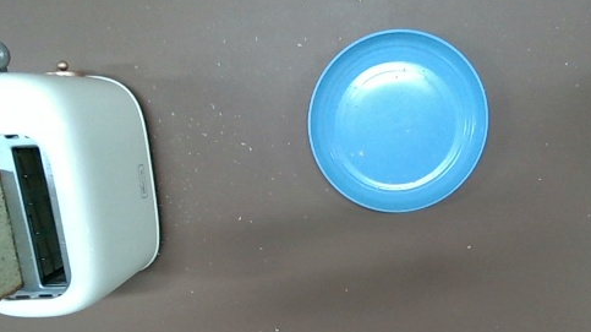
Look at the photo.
If the robot picked up the blue plate located at 399,107, would it need to carry it left or right to reach the toaster?
=> left
Do you think the blue plate located at 399,107 is too wide for the gripper fingers if they open to 10 cm?
=> yes
